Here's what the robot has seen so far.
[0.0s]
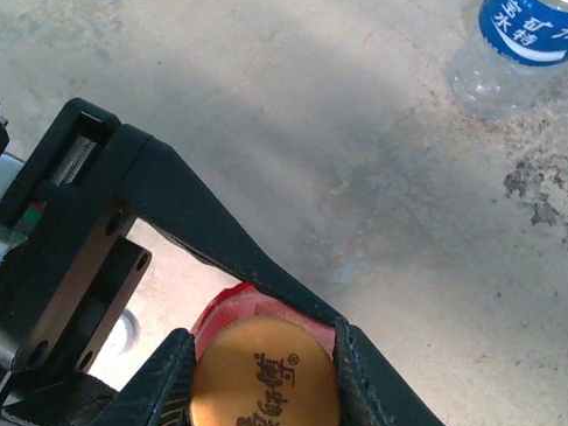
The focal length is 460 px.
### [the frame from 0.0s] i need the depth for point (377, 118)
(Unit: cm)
About 34.6 centimeters from the camera.

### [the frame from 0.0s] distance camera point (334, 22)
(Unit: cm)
Depth: 36.9 centimeters.

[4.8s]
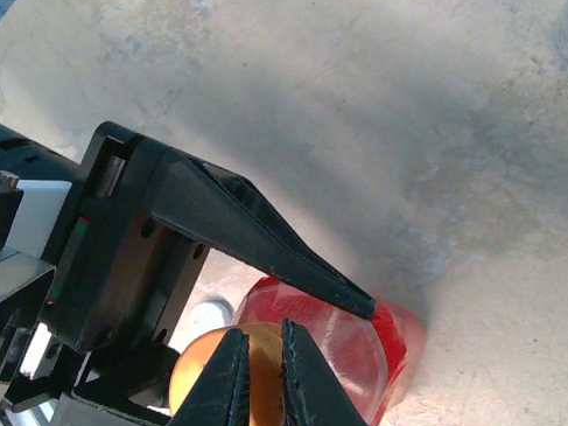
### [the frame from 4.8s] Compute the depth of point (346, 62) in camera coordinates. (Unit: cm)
35.7 centimeters or so.

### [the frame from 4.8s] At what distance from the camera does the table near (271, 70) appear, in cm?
Somewhere near 37.6 centimeters.

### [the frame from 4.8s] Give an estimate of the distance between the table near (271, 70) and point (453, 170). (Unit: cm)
Around 16.6 centimeters, point to point.

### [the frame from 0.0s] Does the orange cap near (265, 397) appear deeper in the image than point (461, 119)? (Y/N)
N.

